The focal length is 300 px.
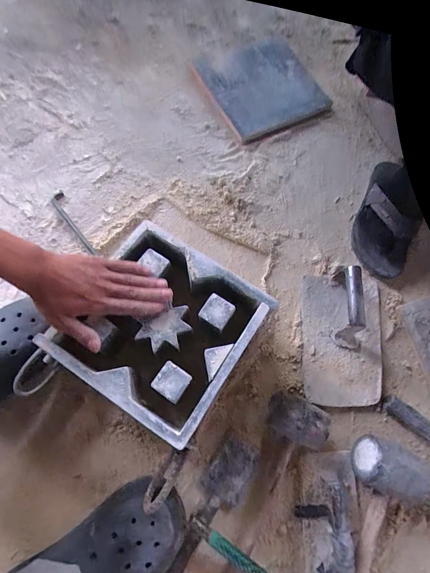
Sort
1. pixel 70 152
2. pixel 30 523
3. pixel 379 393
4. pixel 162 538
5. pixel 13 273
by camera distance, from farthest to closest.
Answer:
1. pixel 70 152
2. pixel 379 393
3. pixel 30 523
4. pixel 162 538
5. pixel 13 273

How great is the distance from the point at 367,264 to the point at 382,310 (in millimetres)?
93

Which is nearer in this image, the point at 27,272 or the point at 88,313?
the point at 27,272

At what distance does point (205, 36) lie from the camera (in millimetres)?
843

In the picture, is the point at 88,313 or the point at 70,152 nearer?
the point at 88,313

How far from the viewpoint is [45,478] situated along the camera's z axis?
17.74 inches

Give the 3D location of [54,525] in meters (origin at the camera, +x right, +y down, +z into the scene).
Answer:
(-0.227, 0.339, 0.431)

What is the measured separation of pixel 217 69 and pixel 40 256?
0.707 m

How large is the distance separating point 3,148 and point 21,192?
131mm

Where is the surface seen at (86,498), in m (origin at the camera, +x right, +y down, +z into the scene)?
(-0.189, 0.311, 0.446)

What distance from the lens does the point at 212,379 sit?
1.275ft

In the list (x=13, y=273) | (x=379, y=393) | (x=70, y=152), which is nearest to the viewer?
(x=13, y=273)

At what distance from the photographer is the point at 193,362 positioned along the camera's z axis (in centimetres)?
51.7

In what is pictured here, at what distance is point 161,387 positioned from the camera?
37.9cm

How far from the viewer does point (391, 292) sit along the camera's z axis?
1.908ft

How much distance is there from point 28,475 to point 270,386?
0.392 m

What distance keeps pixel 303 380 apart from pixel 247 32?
88.0 cm

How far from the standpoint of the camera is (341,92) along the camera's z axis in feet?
2.487

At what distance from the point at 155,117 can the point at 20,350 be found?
0.588 meters

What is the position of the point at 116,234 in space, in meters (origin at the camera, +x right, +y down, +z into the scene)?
(-0.189, -0.100, 0.584)

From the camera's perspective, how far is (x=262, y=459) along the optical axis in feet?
1.584

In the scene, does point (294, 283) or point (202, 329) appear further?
point (294, 283)

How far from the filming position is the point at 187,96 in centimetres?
73.5
